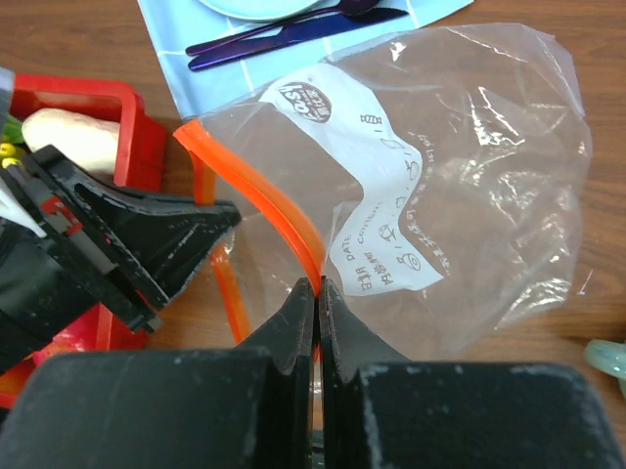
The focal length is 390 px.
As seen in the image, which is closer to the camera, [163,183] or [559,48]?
[559,48]

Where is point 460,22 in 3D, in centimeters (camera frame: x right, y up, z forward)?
(12.6, 19.7, 34.4)

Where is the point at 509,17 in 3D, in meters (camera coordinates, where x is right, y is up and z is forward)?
(0.167, 0.199, 0.337)

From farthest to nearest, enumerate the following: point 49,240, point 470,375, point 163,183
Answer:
1. point 163,183
2. point 49,240
3. point 470,375

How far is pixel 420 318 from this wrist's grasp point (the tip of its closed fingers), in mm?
218

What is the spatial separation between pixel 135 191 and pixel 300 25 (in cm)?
23.5

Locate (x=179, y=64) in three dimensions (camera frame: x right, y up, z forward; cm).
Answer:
(-14.1, 17.5, 38.0)

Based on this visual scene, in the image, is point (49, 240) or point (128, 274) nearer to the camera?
point (49, 240)

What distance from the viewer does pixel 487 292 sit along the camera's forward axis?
339mm

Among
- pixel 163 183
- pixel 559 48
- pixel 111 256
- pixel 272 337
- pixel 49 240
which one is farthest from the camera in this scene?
pixel 163 183

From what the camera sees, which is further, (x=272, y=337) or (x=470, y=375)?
(x=272, y=337)

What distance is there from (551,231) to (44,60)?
0.541 meters

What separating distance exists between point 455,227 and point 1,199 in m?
0.316

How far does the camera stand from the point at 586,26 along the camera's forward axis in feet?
1.074

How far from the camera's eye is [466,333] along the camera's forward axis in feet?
1.118

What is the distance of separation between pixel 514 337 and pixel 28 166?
371 millimetres

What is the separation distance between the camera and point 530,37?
0.329 meters

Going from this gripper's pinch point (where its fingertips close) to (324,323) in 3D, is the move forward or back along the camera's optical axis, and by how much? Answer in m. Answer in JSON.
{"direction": "back", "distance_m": 0.049}

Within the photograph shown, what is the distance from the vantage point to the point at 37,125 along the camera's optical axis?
0.353m

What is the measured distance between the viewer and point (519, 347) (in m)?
0.339

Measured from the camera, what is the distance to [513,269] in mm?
336

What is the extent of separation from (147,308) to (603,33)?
1.371 feet

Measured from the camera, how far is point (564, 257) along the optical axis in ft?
1.073

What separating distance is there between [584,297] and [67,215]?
1.256ft

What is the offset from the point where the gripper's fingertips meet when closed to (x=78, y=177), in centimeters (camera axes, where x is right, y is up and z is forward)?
(-11.0, 4.7, 2.5)

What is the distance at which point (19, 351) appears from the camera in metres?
0.186

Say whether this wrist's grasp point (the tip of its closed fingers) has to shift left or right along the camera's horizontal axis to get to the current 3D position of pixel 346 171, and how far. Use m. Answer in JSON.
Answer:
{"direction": "right", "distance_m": 0.025}
